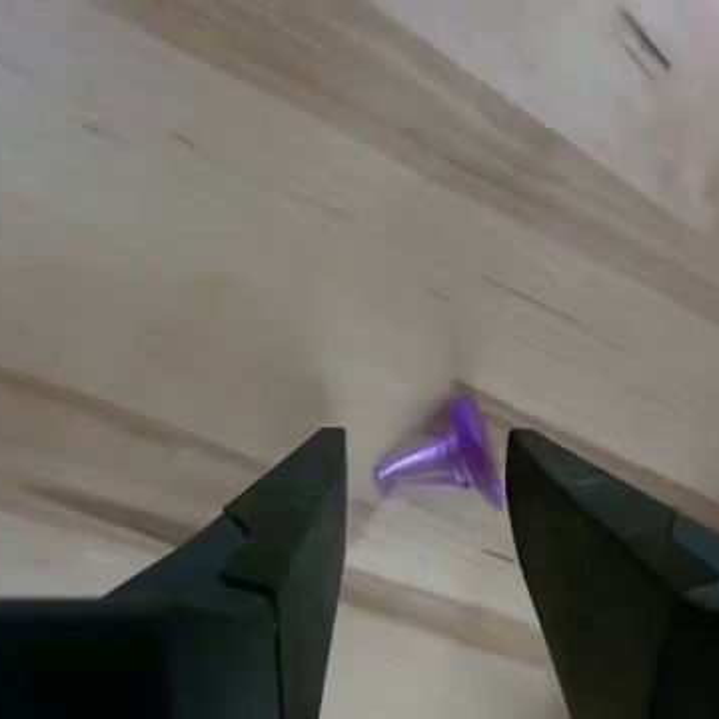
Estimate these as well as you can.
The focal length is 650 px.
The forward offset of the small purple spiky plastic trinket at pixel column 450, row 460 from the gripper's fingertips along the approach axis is 0.012m.
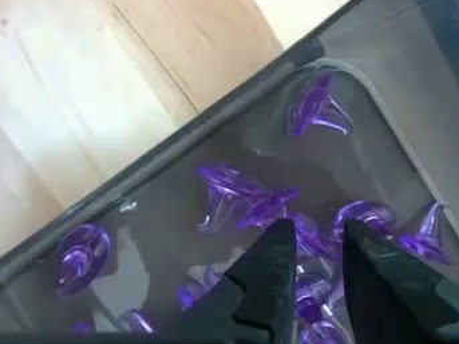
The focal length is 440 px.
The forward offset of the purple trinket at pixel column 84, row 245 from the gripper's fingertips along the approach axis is 0.024m.
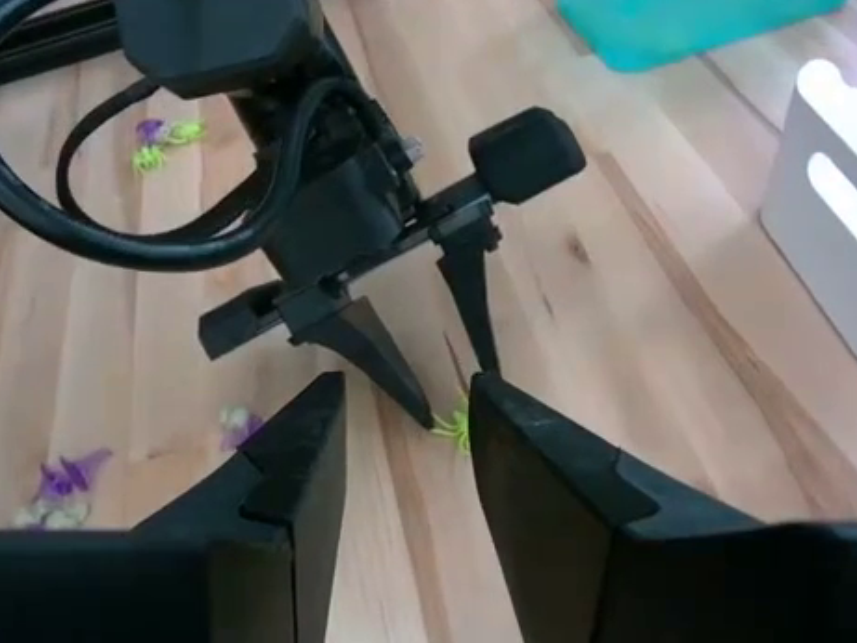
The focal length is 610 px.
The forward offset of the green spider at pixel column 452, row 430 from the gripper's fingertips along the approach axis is 0.150m.
